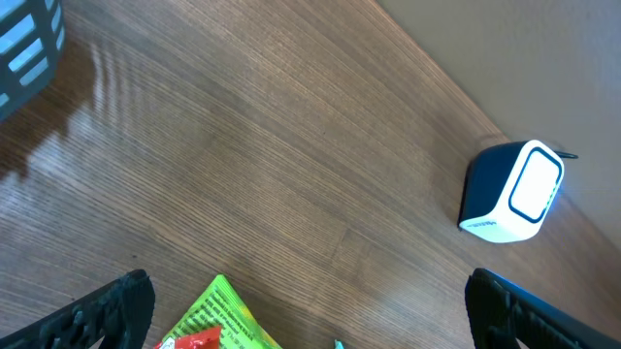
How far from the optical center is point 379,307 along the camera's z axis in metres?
0.338

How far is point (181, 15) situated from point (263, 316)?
0.285m

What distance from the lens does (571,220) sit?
21.80 inches

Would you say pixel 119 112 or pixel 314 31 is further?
pixel 314 31

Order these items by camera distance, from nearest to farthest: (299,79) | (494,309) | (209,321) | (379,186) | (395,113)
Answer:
(494,309)
(209,321)
(299,79)
(379,186)
(395,113)

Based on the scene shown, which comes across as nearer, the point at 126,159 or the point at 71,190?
the point at 71,190

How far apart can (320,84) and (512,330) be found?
1.018 feet

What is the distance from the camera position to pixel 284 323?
0.943 feet

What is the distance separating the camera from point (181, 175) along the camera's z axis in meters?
0.267

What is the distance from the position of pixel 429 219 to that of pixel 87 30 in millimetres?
397

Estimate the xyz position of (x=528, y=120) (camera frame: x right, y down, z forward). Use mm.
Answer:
(324, -83, 468)

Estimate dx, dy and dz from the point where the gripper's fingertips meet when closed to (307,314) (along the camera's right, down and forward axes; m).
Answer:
(-0.004, 0.098, 0.204)

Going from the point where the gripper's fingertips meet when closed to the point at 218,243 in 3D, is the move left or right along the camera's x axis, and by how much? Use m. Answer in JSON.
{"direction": "left", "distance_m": 0.080}

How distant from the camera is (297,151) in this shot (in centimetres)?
32.3

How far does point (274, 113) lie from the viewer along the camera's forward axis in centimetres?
31.8

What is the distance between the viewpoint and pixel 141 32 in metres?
0.271

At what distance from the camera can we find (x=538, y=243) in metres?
0.496

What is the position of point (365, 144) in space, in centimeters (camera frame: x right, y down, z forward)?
(6.2, -3.6, 36.5)

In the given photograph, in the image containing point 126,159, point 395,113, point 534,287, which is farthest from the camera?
point 534,287

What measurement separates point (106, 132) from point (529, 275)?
57.2cm

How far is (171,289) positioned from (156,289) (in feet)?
0.035

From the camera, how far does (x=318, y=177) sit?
0.329 meters

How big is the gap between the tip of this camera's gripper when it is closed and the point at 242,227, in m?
0.199

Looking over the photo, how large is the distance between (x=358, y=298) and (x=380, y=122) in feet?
0.666

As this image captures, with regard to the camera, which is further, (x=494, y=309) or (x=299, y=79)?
(x=299, y=79)

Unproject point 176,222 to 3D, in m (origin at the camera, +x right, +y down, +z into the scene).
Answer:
(-0.112, 0.039, 0.259)

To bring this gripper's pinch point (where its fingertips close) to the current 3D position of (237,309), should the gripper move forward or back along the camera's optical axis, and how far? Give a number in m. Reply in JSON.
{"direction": "forward", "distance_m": 0.142}
